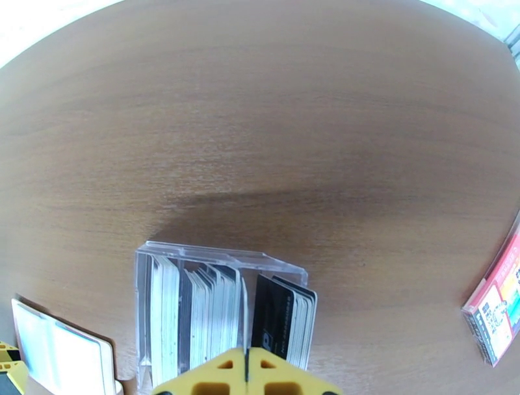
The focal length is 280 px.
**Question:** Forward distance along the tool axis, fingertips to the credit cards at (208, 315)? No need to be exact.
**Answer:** 4 cm.

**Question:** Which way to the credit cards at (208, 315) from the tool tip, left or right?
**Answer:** Left.

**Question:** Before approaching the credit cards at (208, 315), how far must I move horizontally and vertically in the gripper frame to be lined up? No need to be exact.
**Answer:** Left 3 cm; down 2 cm.

